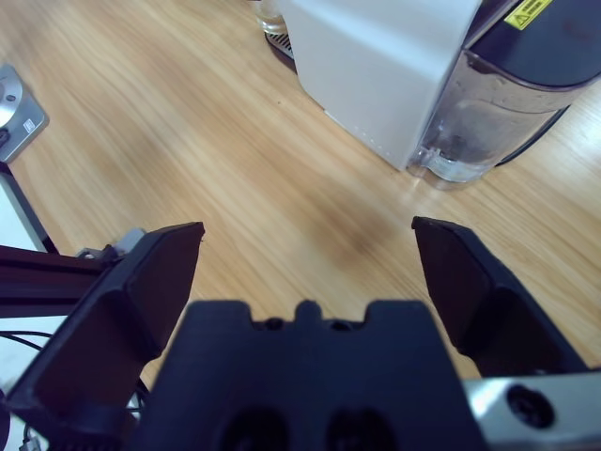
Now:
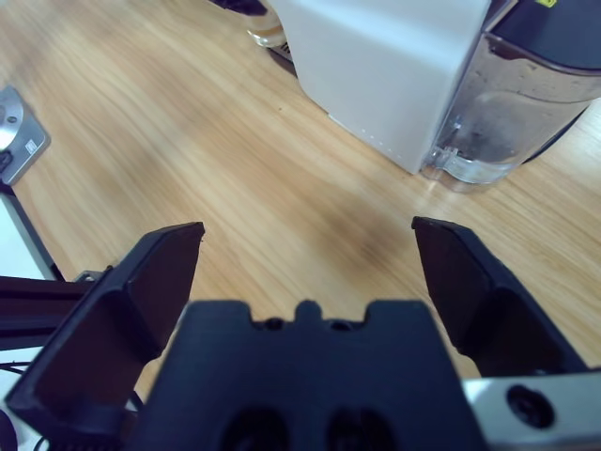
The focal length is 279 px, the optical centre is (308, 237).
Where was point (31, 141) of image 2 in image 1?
[29, 120]
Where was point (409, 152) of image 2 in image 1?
[397, 150]
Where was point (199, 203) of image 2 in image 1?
[198, 189]
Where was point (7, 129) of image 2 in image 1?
[6, 107]
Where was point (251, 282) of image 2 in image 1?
[246, 265]
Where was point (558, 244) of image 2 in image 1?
[525, 239]
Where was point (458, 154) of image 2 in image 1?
[440, 154]
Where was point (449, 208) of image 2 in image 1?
[431, 203]
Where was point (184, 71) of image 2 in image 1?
[186, 60]
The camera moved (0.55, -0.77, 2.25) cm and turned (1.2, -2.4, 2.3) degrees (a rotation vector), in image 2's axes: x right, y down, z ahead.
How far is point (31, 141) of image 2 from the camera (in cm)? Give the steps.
Same point in image 1: (29, 120)
Lens distortion: too large to triangulate
Estimated depth ~ 41.9 cm
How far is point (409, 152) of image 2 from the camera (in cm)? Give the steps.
Same point in image 1: (397, 150)
Lens distortion: small
Without the rotation = (397, 150) rotated by (-1.2, 2.4, -2.3) degrees = (406, 151)
Shift in x = 406 - 409 = -3 px, too small to triangulate
Estimated depth ~ 26.4 cm
